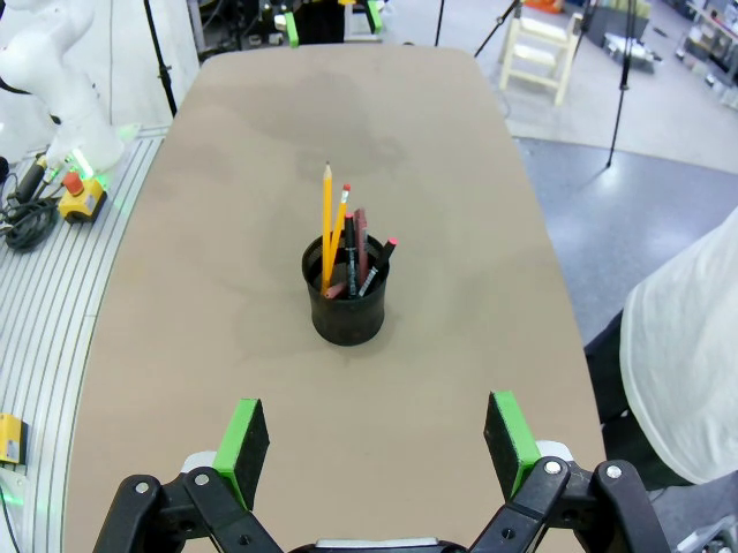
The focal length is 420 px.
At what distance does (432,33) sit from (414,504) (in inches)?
132.12

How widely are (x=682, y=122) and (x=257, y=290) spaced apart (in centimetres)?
358.0

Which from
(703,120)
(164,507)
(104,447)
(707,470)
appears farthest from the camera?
(703,120)

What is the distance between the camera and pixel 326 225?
0.395 m

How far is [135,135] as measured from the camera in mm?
855

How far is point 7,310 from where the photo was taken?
601 mm

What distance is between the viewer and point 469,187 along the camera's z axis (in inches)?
23.26

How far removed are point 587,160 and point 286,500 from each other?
94.63 inches

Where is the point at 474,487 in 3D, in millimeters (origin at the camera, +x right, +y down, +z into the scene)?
(105, 199, 374)

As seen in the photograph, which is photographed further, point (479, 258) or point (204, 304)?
point (479, 258)

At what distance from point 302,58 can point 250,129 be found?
267 mm

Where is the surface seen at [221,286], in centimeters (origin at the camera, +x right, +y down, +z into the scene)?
(-17.9, -0.1, 49.1)

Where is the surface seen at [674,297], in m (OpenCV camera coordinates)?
(0.430, 0.015, 0.479)

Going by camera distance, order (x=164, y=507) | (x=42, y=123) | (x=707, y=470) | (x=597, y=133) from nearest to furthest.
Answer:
(x=164, y=507), (x=707, y=470), (x=42, y=123), (x=597, y=133)

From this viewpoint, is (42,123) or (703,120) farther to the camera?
(703,120)

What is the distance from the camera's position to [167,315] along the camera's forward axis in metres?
0.468

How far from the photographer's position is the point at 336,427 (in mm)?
405

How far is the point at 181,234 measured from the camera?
1.750ft

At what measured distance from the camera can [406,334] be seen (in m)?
0.464

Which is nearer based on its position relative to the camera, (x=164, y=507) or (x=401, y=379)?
(x=164, y=507)

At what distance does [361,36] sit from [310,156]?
9.047 ft

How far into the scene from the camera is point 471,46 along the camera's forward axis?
2.735 meters

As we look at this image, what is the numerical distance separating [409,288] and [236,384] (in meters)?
0.227
